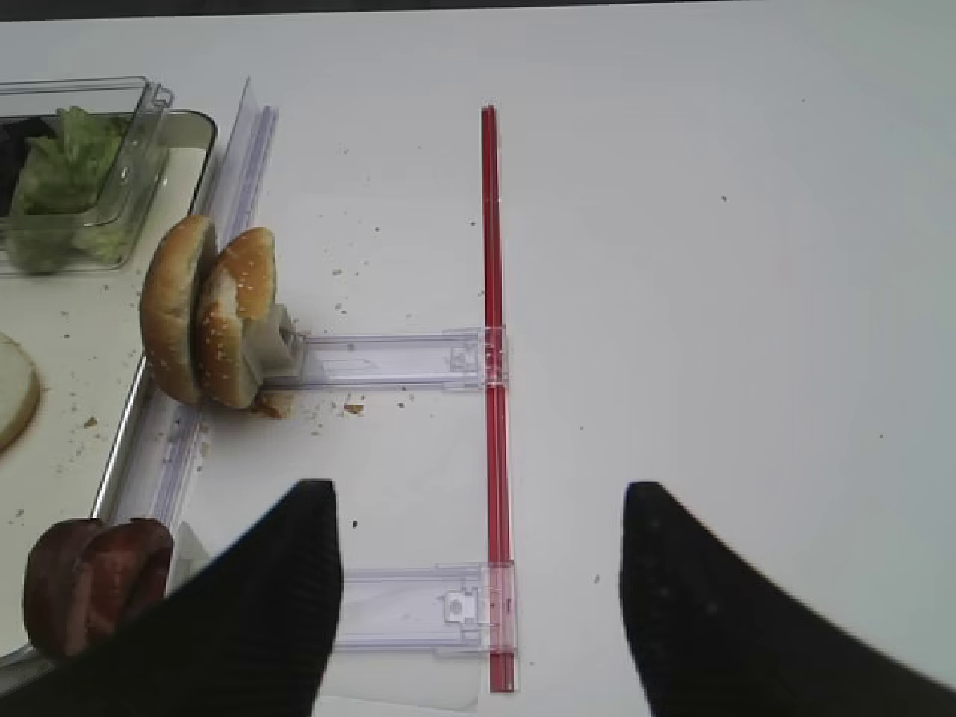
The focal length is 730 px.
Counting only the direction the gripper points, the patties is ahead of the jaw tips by 12.1 cm.
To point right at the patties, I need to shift 14.4 cm left and 11.1 cm down.
